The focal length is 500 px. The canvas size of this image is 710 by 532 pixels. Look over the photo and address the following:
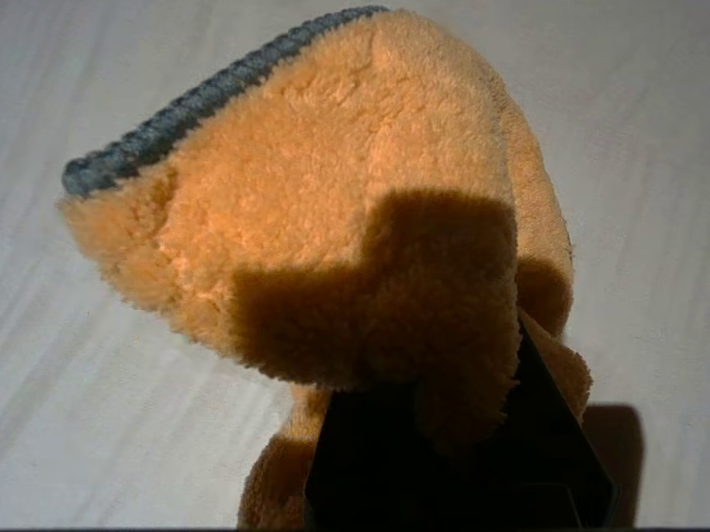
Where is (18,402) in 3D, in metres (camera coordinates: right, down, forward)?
(-0.121, 0.049, 0.186)

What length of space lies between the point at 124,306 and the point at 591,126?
178mm

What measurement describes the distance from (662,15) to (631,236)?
0.271 feet

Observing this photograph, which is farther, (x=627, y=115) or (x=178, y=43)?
(x=178, y=43)

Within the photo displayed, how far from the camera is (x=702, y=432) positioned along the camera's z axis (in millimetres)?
153

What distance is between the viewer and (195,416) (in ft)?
0.578

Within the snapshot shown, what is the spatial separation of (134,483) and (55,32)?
0.175m

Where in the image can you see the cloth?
(326,213)

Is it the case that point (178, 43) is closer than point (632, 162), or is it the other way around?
point (632, 162)

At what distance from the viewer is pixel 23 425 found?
0.185 metres

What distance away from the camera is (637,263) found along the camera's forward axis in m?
0.163

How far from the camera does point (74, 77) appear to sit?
20.1 centimetres

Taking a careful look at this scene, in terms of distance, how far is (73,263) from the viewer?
0.190m

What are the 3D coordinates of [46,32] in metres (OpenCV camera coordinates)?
(-0.122, -0.092, 0.205)

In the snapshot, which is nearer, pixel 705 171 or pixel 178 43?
pixel 705 171

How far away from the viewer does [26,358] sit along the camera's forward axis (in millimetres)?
188

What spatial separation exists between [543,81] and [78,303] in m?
0.186

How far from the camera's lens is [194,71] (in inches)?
7.63
